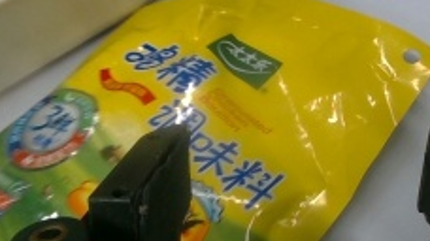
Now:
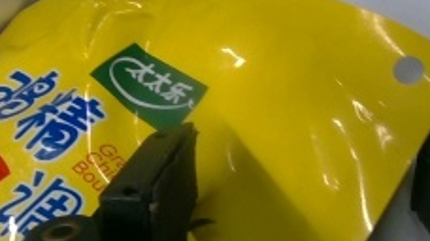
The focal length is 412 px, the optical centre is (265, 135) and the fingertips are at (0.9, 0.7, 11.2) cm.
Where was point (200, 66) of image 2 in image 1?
[277, 50]
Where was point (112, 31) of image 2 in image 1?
[215, 24]
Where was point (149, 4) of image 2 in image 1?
[239, 11]
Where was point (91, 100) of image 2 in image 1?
[208, 62]
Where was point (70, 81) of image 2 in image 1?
[190, 51]
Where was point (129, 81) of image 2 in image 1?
[229, 55]
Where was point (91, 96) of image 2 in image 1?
[208, 60]
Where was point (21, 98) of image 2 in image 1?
[153, 59]
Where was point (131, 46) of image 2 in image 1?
[228, 34]
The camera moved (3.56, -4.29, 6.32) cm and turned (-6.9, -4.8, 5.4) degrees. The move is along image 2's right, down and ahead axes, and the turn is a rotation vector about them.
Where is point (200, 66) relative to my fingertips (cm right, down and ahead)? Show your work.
In image 1: (277, 50)
Lens distortion: small
Without the rotation = (277, 50) rotated by (6.9, 4.8, -5.4) degrees = (302, -6)
Disparity in x = 302 - 200 = 102 px
Pixels from centre = 302 - 265 = 37 px
Depth = (focal length · move right - pixels from centre · move ahead) / disparity = (412 · 3.56 - 37 · 6.32) / 102 = (1466.72 - 233.84) / 102 = 1232.88 / 102 = 12.1 cm
Right of the camera = (x - centre x) · depth / focal length = (200 - 265) · 12.1 / 412 = -1.9 cm
Down from the camera = (y - centre y) · depth / focal length = (66 - 135) · 12.1 / 412 = -2.0 cm
From the fingertips = (right, down, depth) - fingertips = (-1.9, -2.0, 12.1) - (0.9, 0.7, 11.2) = (-2.8, -2.7, 0.9) cm
Between the fingers? no
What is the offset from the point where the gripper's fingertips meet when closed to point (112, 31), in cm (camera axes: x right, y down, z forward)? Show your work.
In image 1: (215, 24)
Lens distortion: small
Without the rotation = (215, 24) rotated by (6.9, 4.8, -5.4) degrees = (236, -26)
Disparity in x = 236 - 112 = 124 px
Pixels from centre = 236 - 265 = -29 px
Depth = (focal length · move right - pixels from centre · move ahead) / disparity = (412 · 3.56 - (-29) · 6.32) / 124 = (1466.72 - (-183.28)) / 124 = 1650 / 124 = 13.3 cm
Right of the camera = (x - centre x) · depth / focal length = (112 - 265) · 13.3 / 412 = -4.9 cm
Down from the camera = (y - centre y) · depth / focal length = (31 - 135) · 13.3 / 412 = -3.4 cm
From the fingertips = (right, down, depth) - fingertips = (-4.9, -3.4, 13.3) - (0.9, 0.7, 11.2) = (-5.8, -4.1, 2.1) cm
Between the fingers? no
